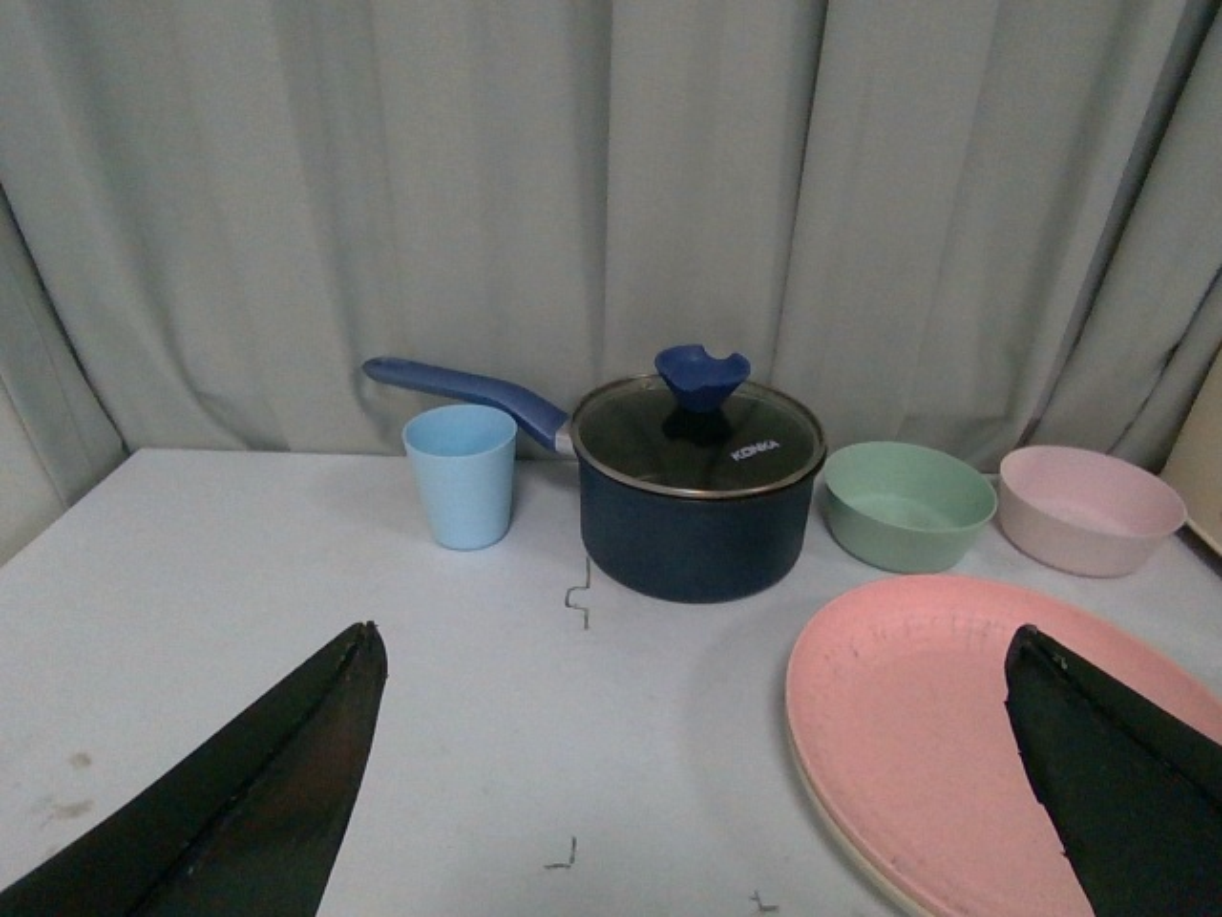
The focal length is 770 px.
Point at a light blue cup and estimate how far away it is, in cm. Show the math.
Position in the image: (478, 520)
Edge pixels: (460, 405), (460, 549)
Size in pixels = 549 - 405 = 144 px
True size: about 10.3 cm
Distance = focal length * true size / size in pixels = 770 * 10.3 / 144 = 55.1 cm
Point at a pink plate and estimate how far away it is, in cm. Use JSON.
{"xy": [902, 736], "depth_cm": 39.7}
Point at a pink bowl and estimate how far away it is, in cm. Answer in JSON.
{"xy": [1066, 488], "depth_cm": 59.9}
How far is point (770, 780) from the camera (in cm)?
38.1
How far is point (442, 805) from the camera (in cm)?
37.0
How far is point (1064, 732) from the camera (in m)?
0.09
